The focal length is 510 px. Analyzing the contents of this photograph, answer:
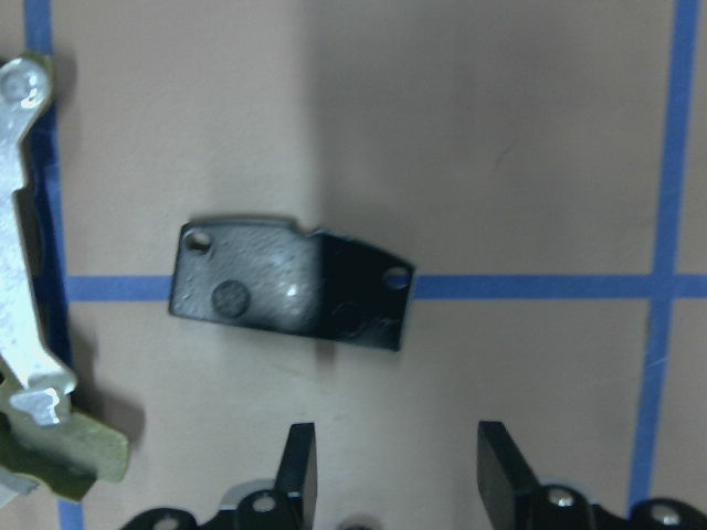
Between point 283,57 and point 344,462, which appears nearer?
point 283,57

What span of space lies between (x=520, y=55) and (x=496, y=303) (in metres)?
0.096

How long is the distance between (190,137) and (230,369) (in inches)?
3.60

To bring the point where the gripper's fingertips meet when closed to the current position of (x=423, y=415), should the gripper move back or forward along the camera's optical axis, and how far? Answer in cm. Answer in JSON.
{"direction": "forward", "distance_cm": 5.3}

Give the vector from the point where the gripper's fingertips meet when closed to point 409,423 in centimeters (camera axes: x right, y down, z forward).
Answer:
(1.0, 0.8, 5.4)

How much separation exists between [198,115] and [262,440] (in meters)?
0.131

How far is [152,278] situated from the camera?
0.199m

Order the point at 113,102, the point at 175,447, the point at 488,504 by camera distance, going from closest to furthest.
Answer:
the point at 488,504 → the point at 113,102 → the point at 175,447

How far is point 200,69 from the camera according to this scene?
0.188 meters

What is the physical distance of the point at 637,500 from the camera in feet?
0.740

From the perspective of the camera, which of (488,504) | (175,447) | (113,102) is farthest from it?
(175,447)

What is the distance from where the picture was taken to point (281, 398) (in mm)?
209

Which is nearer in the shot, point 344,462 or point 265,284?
point 265,284

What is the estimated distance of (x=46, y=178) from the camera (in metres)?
0.190

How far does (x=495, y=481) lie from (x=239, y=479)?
120mm

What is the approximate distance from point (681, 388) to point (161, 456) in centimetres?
22.0

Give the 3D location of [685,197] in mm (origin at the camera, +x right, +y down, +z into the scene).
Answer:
(132, -28, 206)

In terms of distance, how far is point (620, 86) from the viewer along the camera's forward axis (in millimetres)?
197

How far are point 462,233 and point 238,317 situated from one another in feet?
0.304

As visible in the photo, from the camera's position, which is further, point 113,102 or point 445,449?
point 445,449

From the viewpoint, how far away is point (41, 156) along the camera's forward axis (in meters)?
0.189

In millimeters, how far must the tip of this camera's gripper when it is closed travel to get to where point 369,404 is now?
52

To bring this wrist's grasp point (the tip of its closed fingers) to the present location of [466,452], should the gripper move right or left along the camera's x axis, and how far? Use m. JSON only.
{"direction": "right", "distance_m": 0.034}

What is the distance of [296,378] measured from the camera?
0.208 metres

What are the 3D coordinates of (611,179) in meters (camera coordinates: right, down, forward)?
(0.101, -0.035, 0.203)

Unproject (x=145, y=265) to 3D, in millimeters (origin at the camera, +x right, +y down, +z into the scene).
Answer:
(-81, -1, 198)

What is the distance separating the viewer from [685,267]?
210 millimetres
